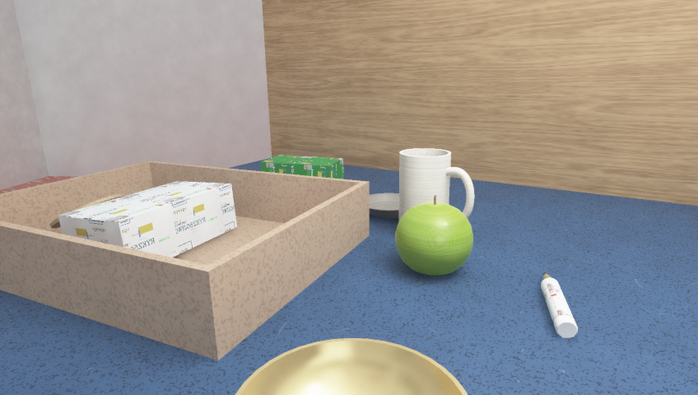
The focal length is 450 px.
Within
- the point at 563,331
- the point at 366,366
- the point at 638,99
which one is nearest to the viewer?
the point at 366,366

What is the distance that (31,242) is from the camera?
420mm

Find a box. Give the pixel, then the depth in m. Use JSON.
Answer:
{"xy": [157, 218], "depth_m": 0.502}

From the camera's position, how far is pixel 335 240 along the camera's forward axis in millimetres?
514

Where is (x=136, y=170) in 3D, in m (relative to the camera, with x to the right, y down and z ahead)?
(-0.342, -0.043, 0.722)

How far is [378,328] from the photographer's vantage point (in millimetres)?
387

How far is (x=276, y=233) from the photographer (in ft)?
1.324

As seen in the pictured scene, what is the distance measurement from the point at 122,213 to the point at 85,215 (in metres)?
0.043

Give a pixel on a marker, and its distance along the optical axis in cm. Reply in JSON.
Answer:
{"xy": [558, 308], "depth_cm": 38.5}

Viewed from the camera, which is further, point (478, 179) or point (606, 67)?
point (478, 179)

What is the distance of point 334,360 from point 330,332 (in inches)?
2.86

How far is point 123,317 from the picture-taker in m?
0.387

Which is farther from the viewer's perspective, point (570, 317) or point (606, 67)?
point (606, 67)

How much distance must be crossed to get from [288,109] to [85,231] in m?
0.704

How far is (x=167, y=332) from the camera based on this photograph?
36.6cm

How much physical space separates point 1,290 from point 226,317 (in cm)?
29.2

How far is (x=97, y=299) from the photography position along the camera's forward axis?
1.302 feet

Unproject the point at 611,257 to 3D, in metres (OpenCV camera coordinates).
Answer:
(0.307, 0.071, 0.523)

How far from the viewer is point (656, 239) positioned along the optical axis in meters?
0.578
